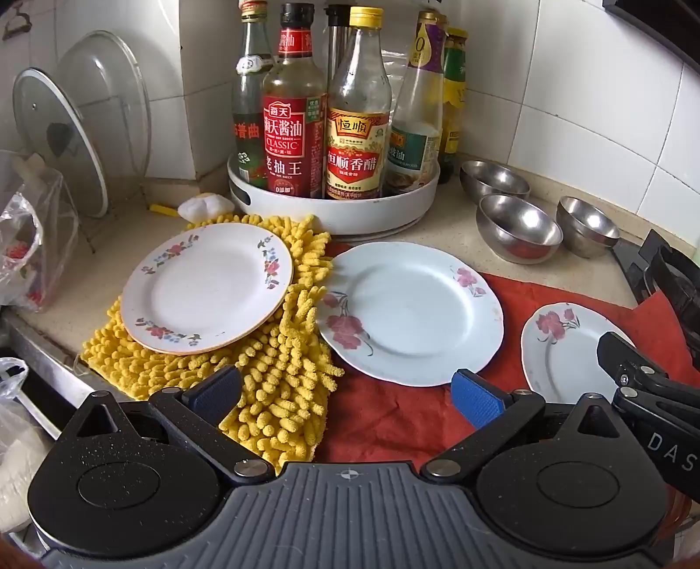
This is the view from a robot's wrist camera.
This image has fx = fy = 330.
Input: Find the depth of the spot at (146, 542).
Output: Roughly 3.4 centimetres.
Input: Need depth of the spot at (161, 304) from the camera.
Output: Its depth is about 27.3 centimetres.
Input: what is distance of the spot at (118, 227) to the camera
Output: I'd estimate 39.4 centimetres.
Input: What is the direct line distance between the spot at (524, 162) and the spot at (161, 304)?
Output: approx 61.7 centimetres
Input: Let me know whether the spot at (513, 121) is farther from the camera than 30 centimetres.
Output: yes
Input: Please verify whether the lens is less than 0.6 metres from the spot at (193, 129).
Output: yes
